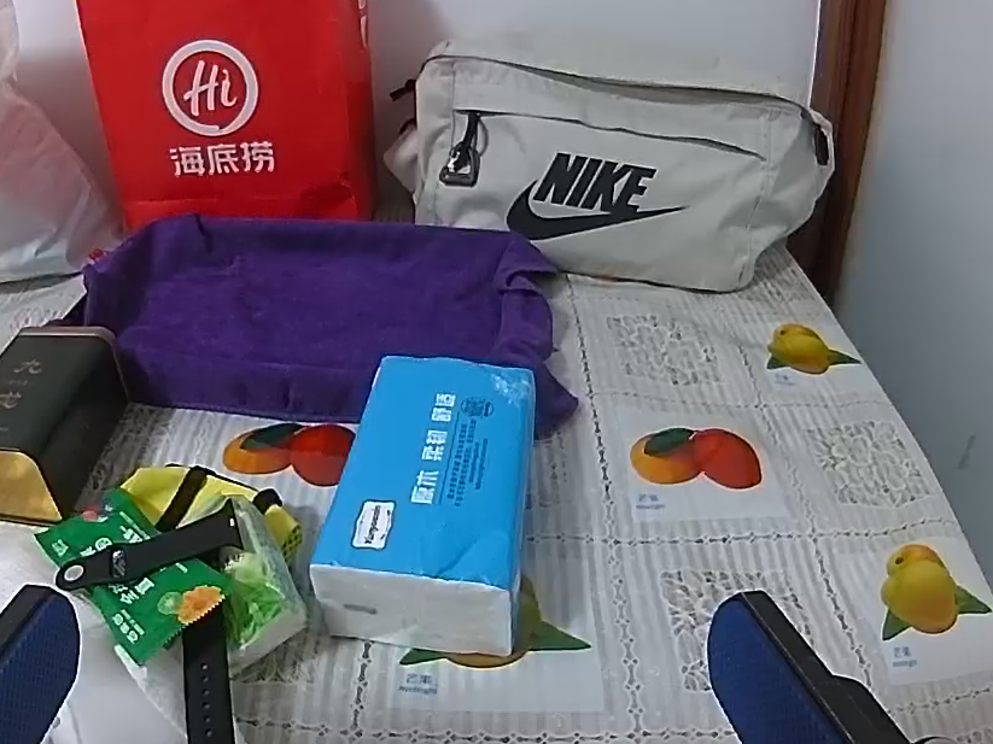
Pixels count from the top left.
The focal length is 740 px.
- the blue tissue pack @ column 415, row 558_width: 0.09 metres
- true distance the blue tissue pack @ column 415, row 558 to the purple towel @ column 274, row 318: 0.30 metres
